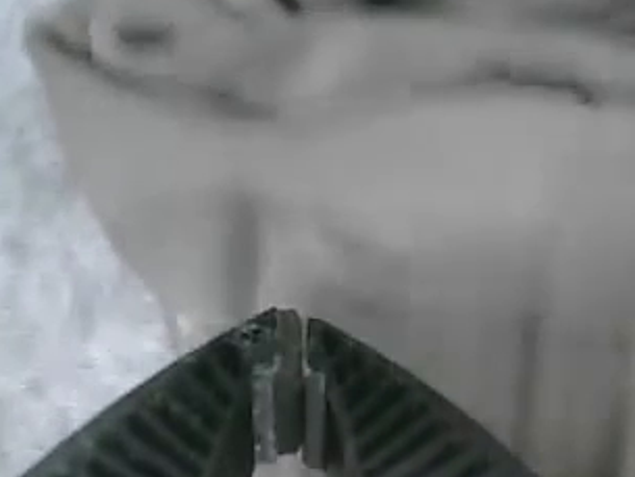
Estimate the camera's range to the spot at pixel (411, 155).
Approx. 12.9 centimetres.
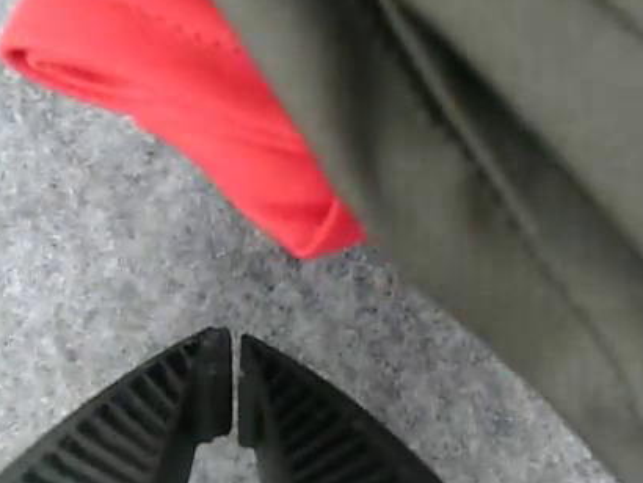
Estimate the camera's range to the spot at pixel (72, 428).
Approx. 9.9 centimetres.
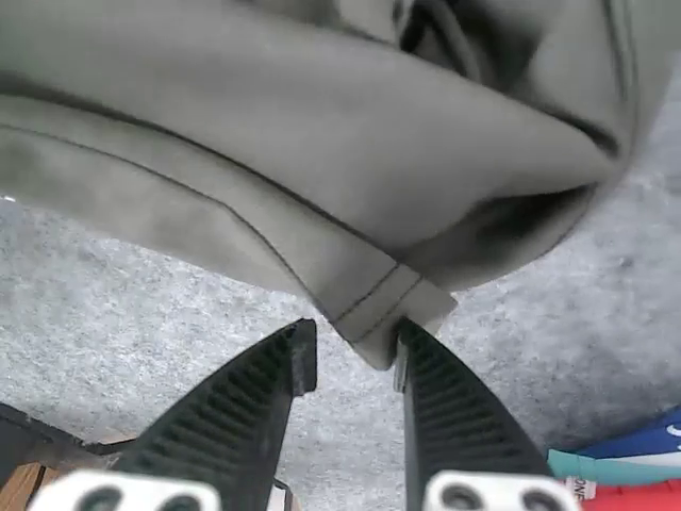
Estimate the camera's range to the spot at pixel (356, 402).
Approx. 22.5 centimetres.
